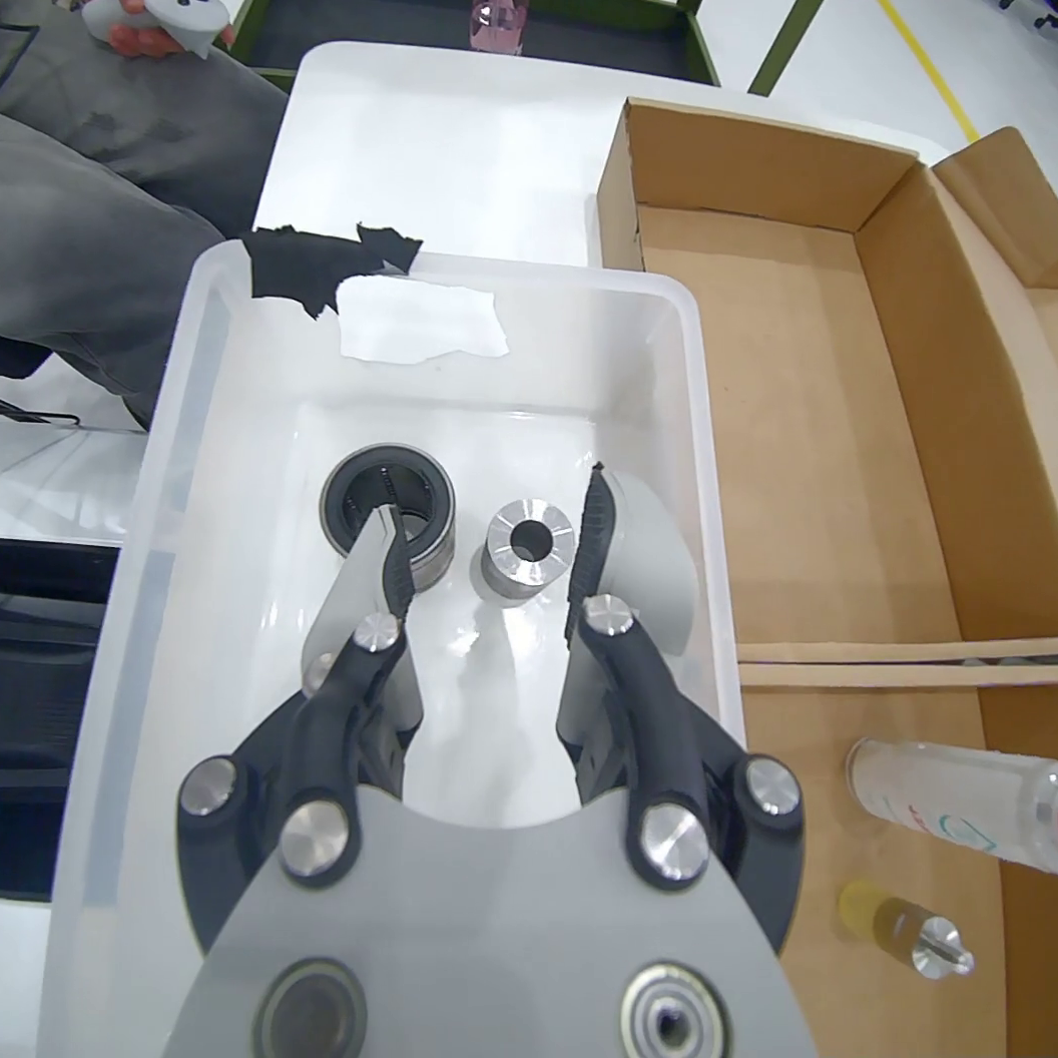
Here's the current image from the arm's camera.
Query: Compute the real length of the slotted silver cap near (904, 934). Report lengths in cm.
Result: about 5.9 cm
Query: In this picture, how far from the camera is the slotted silver cap near (904, 934) (cm)?
Result: about 18.1 cm
